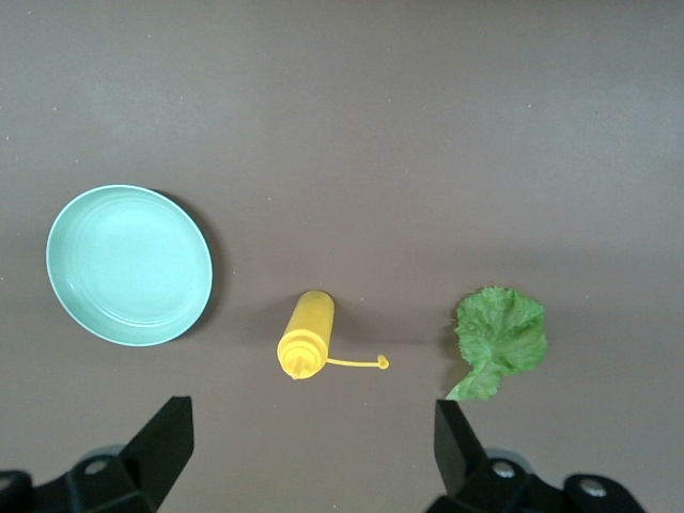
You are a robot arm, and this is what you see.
What depth would a depth sensor at the camera report for point (x=570, y=80) in mm?
=> Roughly 460 millimetres.
What depth would a depth sensor at the camera report for point (x=460, y=79) in mm?
=> Roughly 461 millimetres.
What depth would a depth sensor at the camera report for point (x=76, y=342) in mm?
=> Roughly 537 millimetres.
What depth would a depth sensor at the camera report for point (x=525, y=267) in mm?
=> Roughly 508 millimetres.
What depth would a depth sensor at the camera report for point (x=547, y=230) in mm?
=> Roughly 497 millimetres.
What depth would a depth sensor at the camera report for point (x=465, y=259) in mm?
=> Roughly 506 millimetres.
Depth estimate for point (x=387, y=383), please. Report lengths in mm.
=> Roughly 544 millimetres.
